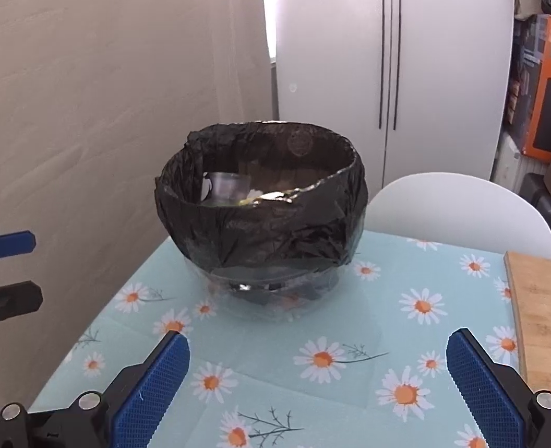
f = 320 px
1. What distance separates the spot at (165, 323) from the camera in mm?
417 mm
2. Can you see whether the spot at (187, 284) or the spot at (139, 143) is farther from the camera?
the spot at (139, 143)
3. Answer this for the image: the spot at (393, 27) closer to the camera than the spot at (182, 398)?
nope
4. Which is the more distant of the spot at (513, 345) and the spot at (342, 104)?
the spot at (342, 104)
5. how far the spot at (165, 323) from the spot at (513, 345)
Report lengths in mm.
474 mm
